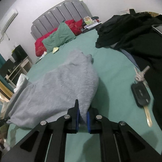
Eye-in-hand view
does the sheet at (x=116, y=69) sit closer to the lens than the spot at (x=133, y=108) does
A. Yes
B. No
B
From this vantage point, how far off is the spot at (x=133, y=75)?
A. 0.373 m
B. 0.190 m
B
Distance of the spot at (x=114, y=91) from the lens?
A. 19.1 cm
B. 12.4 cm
A
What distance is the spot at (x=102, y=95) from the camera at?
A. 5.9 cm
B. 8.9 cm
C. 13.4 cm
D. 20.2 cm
D
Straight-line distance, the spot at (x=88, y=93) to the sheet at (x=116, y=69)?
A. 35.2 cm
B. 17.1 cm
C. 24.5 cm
B
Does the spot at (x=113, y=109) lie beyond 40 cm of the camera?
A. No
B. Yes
A
